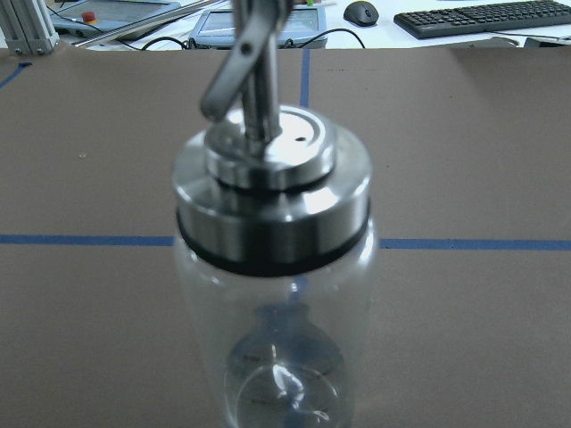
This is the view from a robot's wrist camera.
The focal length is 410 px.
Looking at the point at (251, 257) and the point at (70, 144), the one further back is the point at (70, 144).
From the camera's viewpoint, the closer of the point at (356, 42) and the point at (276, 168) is the point at (276, 168).
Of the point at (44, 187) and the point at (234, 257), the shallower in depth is the point at (234, 257).
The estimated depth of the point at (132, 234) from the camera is 0.324 m.
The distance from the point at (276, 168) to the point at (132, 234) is 0.263 m.
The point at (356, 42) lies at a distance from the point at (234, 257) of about 0.915 m.
